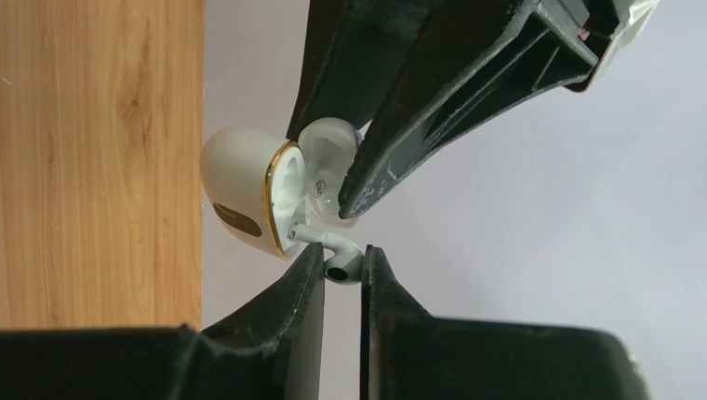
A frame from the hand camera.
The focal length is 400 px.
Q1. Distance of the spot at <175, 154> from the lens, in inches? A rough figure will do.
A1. 20 in.

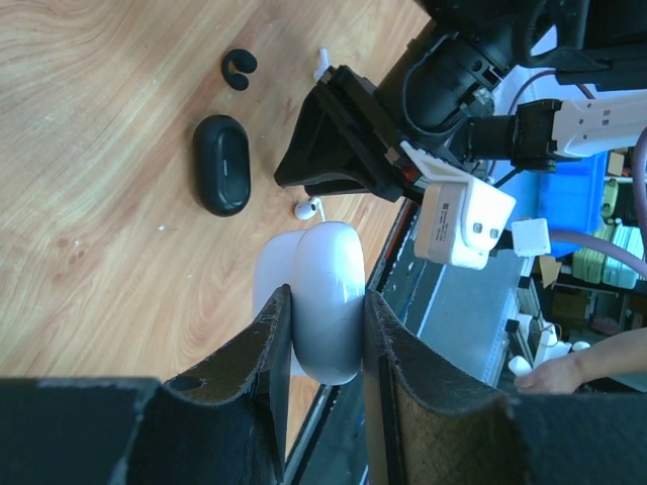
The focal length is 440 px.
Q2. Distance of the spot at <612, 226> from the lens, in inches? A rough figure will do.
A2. 149 in.

